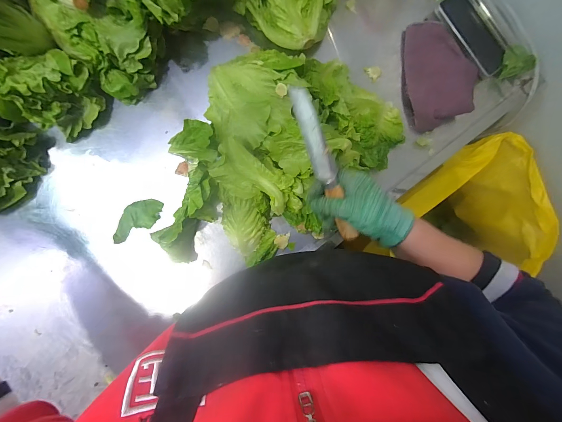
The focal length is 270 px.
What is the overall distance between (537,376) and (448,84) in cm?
44.9

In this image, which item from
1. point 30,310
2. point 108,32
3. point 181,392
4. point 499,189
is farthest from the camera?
point 499,189

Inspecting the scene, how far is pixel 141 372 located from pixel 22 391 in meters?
0.385

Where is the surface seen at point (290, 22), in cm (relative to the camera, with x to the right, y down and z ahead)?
(1.5, -29.1, 41.1)

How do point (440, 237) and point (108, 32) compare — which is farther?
point (108, 32)

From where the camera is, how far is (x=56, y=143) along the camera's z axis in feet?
1.413

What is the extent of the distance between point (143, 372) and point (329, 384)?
148 mm

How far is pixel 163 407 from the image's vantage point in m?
0.187

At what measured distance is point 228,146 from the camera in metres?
0.403

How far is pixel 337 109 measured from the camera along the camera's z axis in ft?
1.410

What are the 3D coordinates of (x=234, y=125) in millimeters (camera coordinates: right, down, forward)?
(-73, -134, 418)

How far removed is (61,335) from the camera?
0.432m

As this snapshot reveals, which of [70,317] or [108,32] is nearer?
[108,32]

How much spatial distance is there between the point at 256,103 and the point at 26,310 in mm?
496

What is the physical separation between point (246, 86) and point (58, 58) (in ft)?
0.869

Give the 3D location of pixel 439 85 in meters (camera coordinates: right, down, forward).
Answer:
(0.272, -0.215, 0.457)

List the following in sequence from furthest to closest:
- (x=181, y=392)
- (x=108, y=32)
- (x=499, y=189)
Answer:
(x=499, y=189)
(x=108, y=32)
(x=181, y=392)

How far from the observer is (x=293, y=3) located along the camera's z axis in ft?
1.303

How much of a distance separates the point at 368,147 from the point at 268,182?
0.188 metres

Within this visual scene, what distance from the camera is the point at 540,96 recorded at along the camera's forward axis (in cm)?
68.9

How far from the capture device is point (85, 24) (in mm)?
373

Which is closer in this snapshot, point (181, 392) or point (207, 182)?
point (181, 392)

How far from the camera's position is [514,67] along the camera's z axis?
1.596 ft
